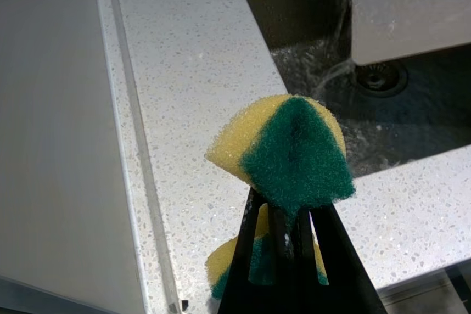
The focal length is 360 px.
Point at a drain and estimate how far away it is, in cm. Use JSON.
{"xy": [381, 77], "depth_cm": 68.5}
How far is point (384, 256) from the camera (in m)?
0.296
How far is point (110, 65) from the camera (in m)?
0.394
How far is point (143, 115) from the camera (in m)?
0.373
